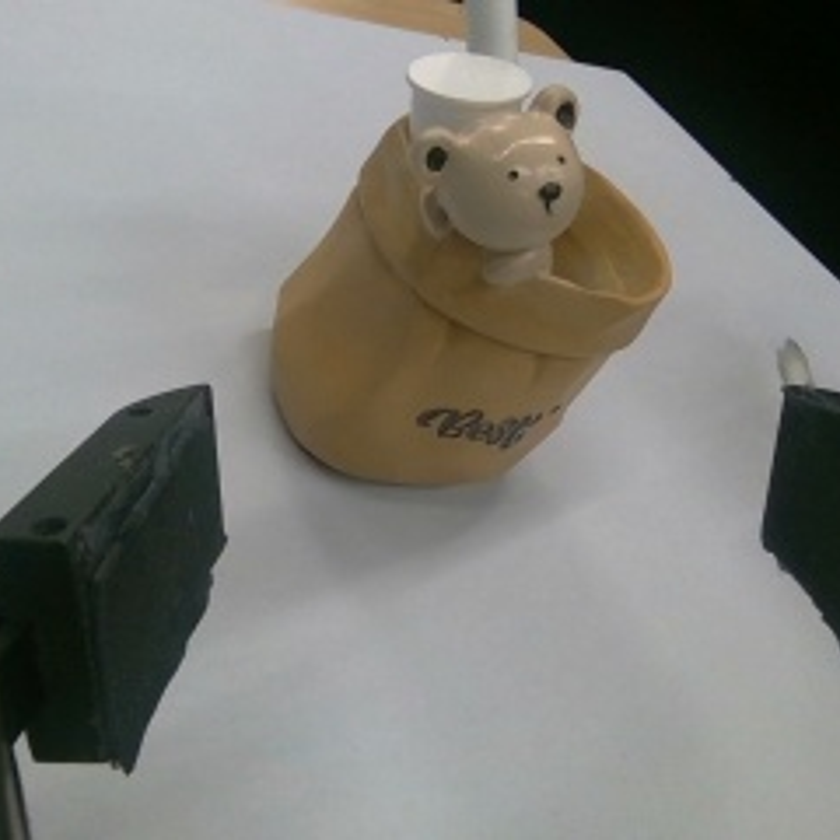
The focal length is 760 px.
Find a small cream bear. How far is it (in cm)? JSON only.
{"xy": [502, 173], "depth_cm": 13.5}
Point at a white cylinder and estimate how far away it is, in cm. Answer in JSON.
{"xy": [470, 85], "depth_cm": 15.6}
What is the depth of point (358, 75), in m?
0.365
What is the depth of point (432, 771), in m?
0.161
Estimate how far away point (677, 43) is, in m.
1.178
